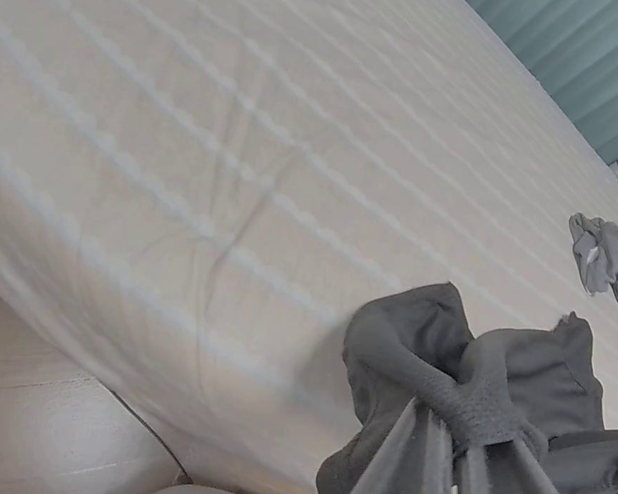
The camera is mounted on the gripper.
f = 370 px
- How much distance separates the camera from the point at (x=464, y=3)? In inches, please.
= 43
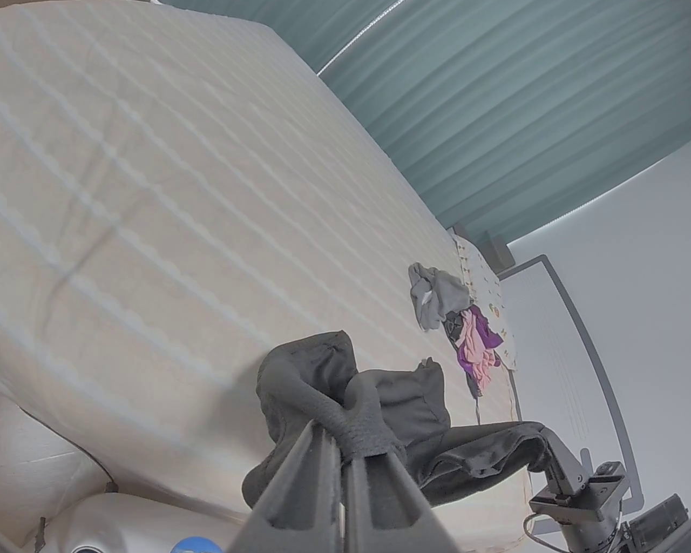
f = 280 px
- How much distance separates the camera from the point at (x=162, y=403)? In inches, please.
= 9
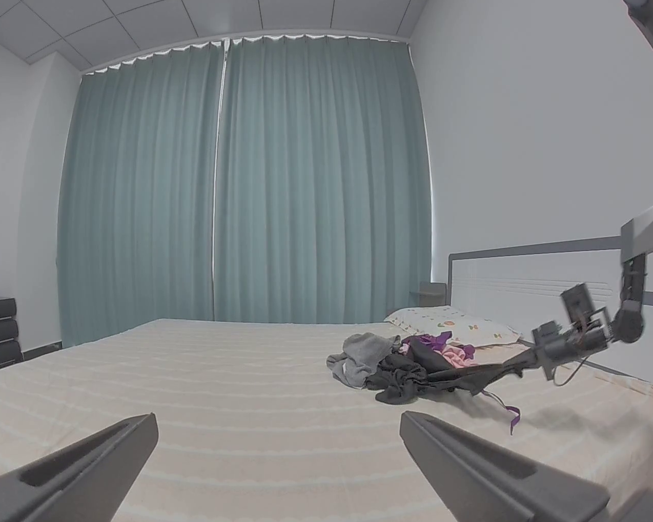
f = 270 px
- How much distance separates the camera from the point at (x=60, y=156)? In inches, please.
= 66
